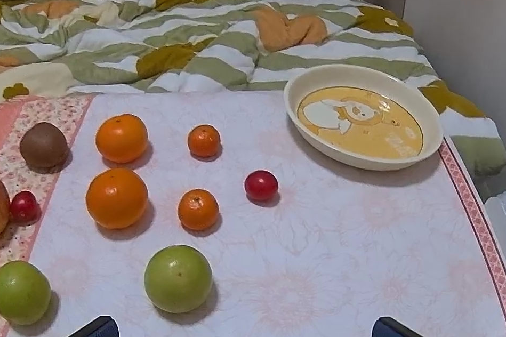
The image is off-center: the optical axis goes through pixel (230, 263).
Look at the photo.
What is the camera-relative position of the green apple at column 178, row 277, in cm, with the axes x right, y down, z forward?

(-4.6, 3.7, 28.7)

